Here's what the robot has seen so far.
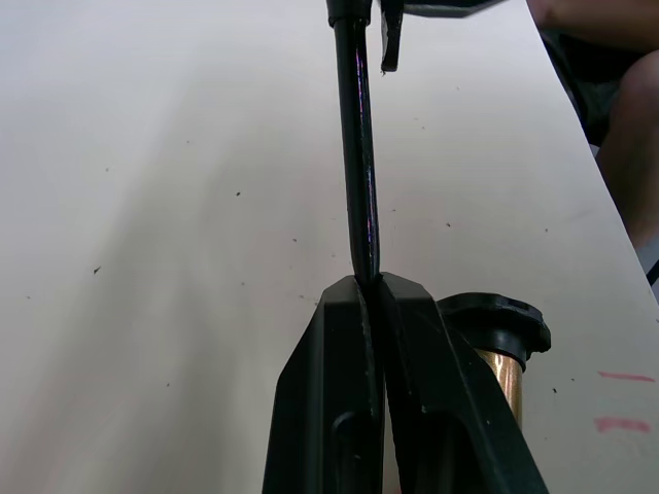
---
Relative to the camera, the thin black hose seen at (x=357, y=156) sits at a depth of 9.3 centimeters.
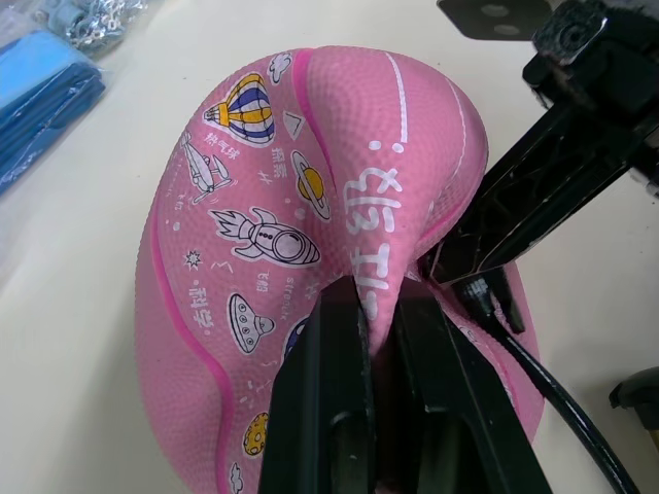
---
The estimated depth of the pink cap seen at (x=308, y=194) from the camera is 11.5 centimeters.
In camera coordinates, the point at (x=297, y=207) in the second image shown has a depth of 11.9 centimeters.
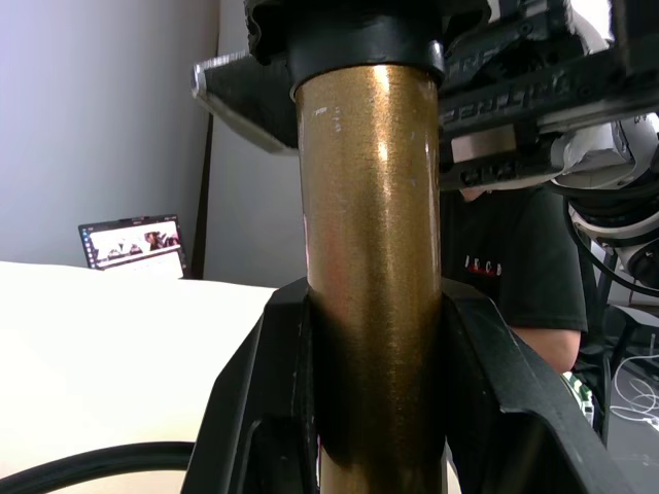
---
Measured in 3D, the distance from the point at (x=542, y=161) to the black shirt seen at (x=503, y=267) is 69.2 centimeters.
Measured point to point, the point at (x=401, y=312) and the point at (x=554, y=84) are 7.0 centimeters apart.
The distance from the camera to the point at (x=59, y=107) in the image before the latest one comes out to 36.1 centimeters.
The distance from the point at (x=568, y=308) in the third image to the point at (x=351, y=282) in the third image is 70.8 centimeters.
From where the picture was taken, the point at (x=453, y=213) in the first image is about 21.2 centimeters away.
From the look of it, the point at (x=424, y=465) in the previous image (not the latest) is 6.1 centimeters from the camera.
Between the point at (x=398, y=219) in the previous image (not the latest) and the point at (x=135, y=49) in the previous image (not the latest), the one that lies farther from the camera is the point at (x=135, y=49) in the previous image (not the latest).
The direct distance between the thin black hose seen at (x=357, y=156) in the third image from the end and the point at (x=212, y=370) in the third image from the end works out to 11.0 centimeters.
